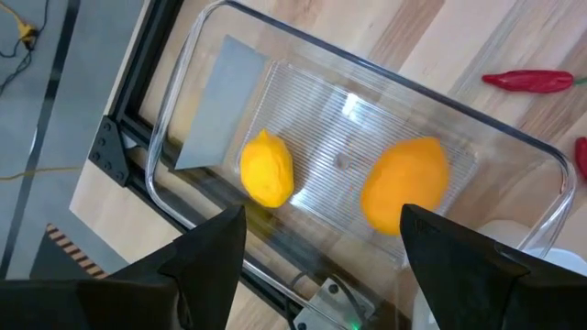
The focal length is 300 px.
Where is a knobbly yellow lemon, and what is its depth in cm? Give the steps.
Location: (267, 170)
Endpoints: (264, 130), (269, 207)
Size in the image = √((269 − 264)² + (207 − 130)²) = 77 px
Real size ≈ 7.0 cm
Distance = focal length × real size ÷ size in the image = 300 × 7.0 ÷ 77 = 27.3 cm
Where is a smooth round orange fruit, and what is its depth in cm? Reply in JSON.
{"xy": [404, 184], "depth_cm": 21.5}
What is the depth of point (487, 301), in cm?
6.4
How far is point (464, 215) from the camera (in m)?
0.253
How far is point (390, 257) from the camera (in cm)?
27.8
